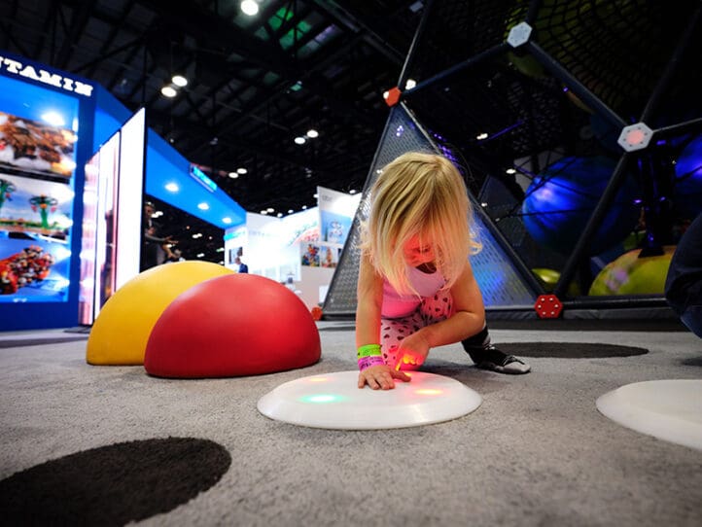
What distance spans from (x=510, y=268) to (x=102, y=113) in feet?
19.2

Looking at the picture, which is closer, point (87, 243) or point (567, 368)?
point (567, 368)

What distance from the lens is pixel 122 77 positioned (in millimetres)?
7297

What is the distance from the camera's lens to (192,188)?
800 centimetres

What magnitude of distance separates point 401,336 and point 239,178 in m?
12.4

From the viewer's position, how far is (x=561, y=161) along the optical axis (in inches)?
157

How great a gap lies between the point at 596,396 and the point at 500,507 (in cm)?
61

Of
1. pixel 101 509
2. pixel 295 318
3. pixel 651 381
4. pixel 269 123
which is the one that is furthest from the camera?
pixel 269 123

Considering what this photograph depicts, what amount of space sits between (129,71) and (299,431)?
873cm

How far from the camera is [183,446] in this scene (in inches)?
25.5

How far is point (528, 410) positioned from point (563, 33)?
316cm

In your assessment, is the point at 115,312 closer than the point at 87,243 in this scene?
Yes

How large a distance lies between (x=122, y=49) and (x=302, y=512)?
25.2 ft

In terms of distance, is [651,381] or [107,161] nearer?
[651,381]

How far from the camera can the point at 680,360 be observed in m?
1.26

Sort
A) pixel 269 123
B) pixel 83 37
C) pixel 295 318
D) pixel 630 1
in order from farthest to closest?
pixel 269 123, pixel 83 37, pixel 630 1, pixel 295 318

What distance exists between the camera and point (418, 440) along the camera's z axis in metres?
0.62

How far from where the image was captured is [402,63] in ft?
20.4

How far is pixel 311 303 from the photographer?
719 cm

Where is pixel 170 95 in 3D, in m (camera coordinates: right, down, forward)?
(-3.17, -2.94, 6.39)

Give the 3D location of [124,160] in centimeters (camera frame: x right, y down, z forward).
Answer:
(-258, -117, 415)

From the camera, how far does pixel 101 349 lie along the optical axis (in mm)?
1694

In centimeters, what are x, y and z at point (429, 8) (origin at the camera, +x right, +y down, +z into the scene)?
(68, -220, 314)
